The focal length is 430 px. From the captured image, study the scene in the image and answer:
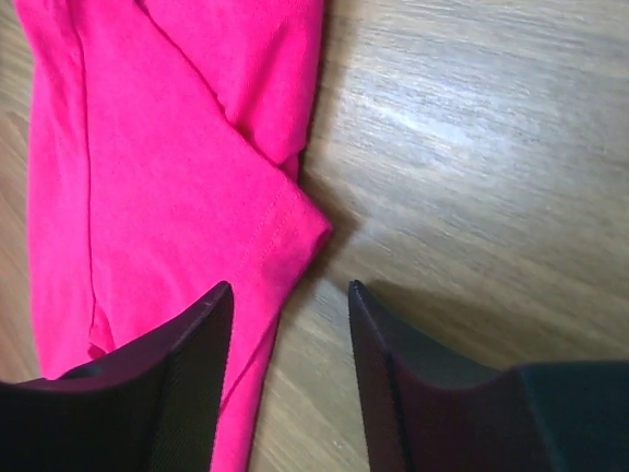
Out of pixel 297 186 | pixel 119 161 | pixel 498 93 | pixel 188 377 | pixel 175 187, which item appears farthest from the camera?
pixel 119 161

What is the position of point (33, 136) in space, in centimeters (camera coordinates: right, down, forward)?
(-19.2, -6.8, 28.6)

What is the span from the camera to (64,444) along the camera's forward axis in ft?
0.167

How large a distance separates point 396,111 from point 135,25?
140 millimetres

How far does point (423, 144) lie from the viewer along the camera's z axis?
0.128m

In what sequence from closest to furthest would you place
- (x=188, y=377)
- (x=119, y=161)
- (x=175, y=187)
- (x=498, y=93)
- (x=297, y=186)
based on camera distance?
1. (x=188, y=377)
2. (x=498, y=93)
3. (x=297, y=186)
4. (x=175, y=187)
5. (x=119, y=161)

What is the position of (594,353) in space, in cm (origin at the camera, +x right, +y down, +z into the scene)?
(7.0, 2.9, 10.7)

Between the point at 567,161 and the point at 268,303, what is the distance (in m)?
0.113

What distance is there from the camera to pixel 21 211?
1.223ft

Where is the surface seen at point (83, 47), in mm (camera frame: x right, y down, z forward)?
(-125, -102, 227)

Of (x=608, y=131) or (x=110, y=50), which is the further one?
(x=110, y=50)

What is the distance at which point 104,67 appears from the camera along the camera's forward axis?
0.220m

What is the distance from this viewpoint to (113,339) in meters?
0.258

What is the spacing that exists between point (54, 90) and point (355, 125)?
0.194m

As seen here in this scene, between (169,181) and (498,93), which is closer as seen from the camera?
(498,93)

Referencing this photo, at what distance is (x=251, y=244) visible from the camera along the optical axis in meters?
0.168

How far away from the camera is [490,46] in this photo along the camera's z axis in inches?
4.41

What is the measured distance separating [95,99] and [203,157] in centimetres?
10.6

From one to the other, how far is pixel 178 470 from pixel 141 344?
26mm

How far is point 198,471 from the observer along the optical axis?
0.323 ft

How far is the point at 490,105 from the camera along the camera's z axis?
11.4 cm

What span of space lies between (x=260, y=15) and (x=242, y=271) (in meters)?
0.094

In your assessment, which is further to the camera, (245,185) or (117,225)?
(117,225)
